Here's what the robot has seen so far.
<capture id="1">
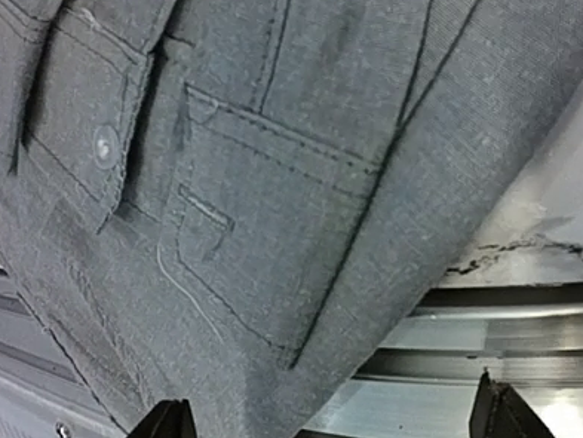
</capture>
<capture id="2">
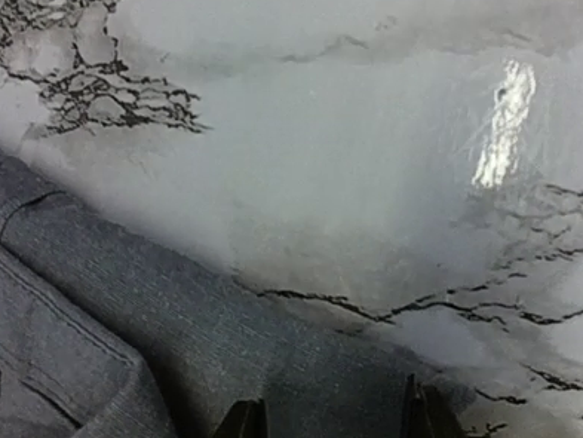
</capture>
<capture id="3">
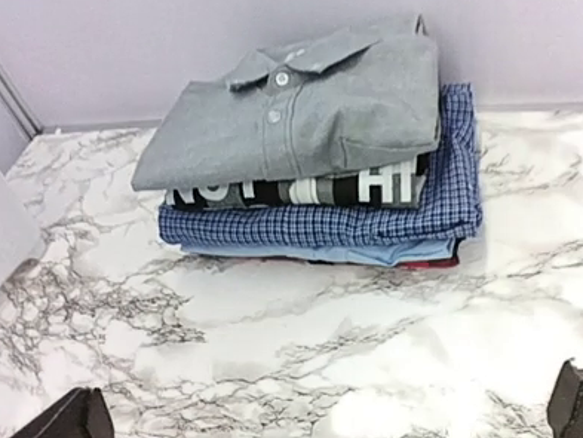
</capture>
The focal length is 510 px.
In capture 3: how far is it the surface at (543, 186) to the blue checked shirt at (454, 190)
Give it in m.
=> 0.131
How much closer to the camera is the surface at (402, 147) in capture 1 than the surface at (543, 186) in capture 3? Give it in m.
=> 0.373
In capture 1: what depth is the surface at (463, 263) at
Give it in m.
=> 0.096
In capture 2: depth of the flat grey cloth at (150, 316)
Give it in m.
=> 0.111
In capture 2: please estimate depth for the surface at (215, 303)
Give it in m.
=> 0.112
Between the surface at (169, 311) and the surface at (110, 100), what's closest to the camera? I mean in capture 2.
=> surface at (169, 311)
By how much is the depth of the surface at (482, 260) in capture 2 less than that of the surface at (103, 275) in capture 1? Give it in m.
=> 0.037
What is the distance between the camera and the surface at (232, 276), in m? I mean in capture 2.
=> 0.132
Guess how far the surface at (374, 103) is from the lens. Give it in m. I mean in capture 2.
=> 0.120
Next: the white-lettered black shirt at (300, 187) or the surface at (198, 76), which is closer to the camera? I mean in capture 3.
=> white-lettered black shirt at (300, 187)
